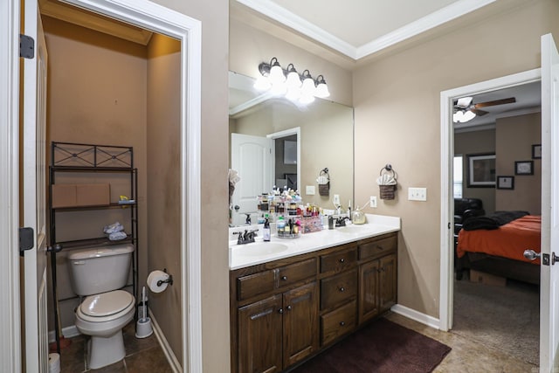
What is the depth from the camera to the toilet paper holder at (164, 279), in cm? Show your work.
Edges: (164, 268), (164, 286)
Real size across the view: about 12.4 cm
Apparent size = 286 - 268 = 18 px
Focal length: about 270 px
Depth = focal length * real size / apparent size = 270 * 12.4 / 18 = 186.0 cm
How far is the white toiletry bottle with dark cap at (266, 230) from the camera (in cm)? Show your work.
Edges: (266, 217), (266, 241)
Real size across the view: about 18.6 cm
Apparent size = 241 - 217 = 24 px
Depth = focal length * real size / apparent size = 270 * 18.6 / 24 = 209.2 cm
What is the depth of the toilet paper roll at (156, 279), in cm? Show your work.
Edges: (158, 269), (158, 293)
Real size across the view: about 15.5 cm
Apparent size = 293 - 269 = 24 px
Depth = focal length * real size / apparent size = 270 * 15.5 / 24 = 174.4 cm
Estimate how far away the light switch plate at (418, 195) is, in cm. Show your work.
Edges: (407, 194), (426, 194)
Real size across the view: about 17.7 cm
Apparent size = 426 - 407 = 19 px
Depth = focal length * real size / apparent size = 270 * 17.7 / 19 = 251.5 cm
